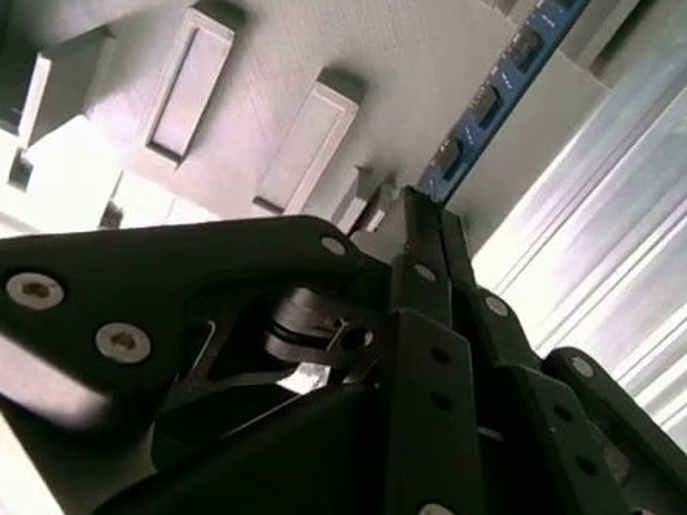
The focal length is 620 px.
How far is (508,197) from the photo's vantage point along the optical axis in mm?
237

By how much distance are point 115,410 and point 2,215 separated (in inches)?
9.33

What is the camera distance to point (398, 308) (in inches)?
4.17

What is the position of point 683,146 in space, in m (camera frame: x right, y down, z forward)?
(0.128, -0.042, 0.224)

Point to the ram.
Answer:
[520, 59]

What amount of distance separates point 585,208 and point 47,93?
196mm

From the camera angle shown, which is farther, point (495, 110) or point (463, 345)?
point (495, 110)

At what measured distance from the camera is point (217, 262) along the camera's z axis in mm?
97

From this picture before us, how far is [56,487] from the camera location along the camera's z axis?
67 mm

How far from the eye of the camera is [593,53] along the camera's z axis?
184mm

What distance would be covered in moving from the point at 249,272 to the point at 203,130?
0.148 m

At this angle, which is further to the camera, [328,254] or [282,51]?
[282,51]

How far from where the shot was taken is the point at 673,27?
204 millimetres

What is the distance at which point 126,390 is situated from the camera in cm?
7.0

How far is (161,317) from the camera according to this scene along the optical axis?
8.2cm

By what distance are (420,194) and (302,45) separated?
0.084 meters

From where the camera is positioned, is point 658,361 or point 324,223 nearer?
point 324,223

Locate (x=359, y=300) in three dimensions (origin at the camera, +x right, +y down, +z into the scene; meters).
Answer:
(0.003, 0.008, 0.115)
